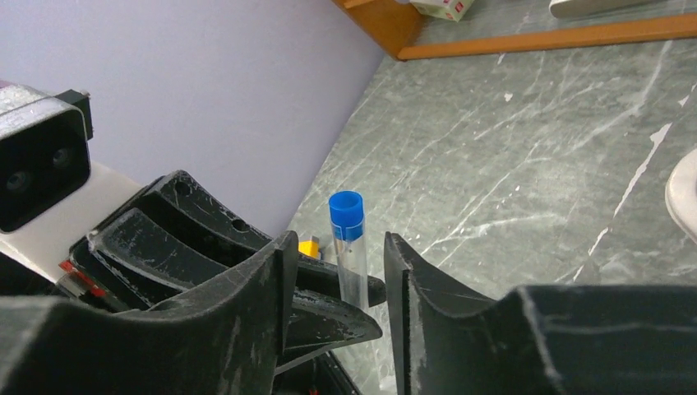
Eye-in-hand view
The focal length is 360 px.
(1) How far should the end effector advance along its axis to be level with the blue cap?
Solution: 9 mm
